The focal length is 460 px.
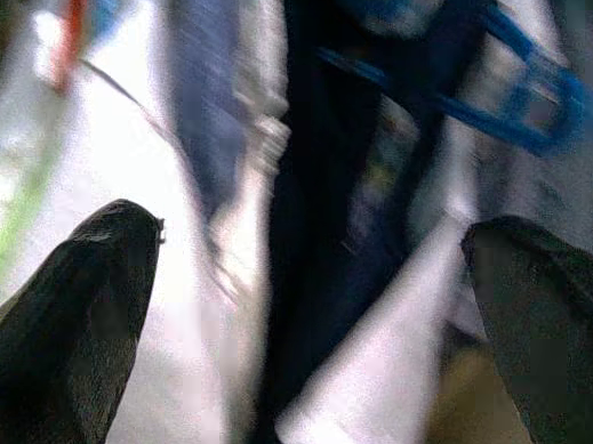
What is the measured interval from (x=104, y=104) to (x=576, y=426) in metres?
0.17

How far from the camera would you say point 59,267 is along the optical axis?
69mm

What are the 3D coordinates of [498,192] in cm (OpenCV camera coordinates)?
(10.7, -1.6, 25.1)

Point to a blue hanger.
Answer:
[503, 73]

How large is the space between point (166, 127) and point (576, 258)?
151 mm

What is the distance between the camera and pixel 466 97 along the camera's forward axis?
0.25m

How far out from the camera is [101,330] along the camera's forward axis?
0.07 meters

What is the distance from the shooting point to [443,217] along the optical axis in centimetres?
25.2

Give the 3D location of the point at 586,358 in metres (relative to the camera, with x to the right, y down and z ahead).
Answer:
(0.041, 0.019, 0.068)

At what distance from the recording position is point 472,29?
0.24 m

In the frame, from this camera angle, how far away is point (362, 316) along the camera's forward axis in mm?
261

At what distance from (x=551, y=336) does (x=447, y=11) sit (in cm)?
22.9

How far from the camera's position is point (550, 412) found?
78 mm

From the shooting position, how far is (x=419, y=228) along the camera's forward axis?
26.3cm

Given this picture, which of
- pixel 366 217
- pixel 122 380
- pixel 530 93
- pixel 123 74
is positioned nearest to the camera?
pixel 122 380

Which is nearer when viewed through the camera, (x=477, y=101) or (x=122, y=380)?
(x=122, y=380)

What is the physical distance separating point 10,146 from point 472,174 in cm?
25.6

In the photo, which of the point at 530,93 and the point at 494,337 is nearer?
the point at 494,337
